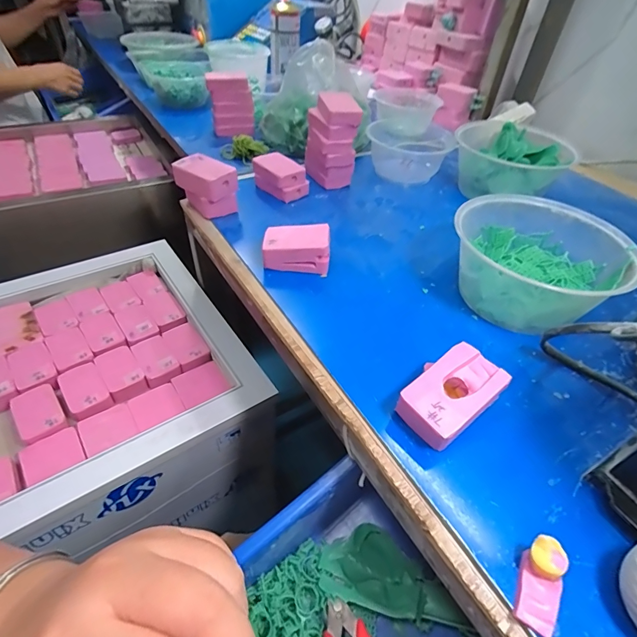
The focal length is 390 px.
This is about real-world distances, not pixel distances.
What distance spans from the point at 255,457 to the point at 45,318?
0.374 m

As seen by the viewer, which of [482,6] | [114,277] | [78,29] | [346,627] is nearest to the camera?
[346,627]

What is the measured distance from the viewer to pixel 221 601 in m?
0.141

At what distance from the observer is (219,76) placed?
679 millimetres

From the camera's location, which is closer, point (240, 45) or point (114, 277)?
point (114, 277)

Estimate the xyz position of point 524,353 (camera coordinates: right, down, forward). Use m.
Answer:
(0.192, 0.033, 0.364)

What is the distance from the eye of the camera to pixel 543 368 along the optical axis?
13.86 inches

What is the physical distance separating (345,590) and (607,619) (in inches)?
7.54

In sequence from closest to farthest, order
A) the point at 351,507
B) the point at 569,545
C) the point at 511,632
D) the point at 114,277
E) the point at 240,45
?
the point at 511,632, the point at 569,545, the point at 351,507, the point at 114,277, the point at 240,45

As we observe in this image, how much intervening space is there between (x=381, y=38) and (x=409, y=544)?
103.8cm

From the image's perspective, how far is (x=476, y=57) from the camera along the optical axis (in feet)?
2.540

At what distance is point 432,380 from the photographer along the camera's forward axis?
290mm

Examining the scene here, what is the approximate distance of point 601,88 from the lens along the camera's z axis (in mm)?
680

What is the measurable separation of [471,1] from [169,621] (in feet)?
3.264

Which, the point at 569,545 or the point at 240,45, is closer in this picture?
the point at 569,545

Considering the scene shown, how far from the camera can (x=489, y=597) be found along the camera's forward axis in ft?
0.743

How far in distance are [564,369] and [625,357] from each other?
0.234 ft

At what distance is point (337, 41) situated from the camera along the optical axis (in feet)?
3.072

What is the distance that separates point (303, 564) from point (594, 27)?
913 millimetres

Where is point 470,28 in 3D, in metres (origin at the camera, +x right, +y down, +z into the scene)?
(0.300, -0.573, 0.770)

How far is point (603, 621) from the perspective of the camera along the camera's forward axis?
0.716 ft

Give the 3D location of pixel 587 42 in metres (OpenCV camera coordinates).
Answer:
(0.465, -0.477, 0.672)

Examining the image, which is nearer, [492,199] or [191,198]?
[492,199]
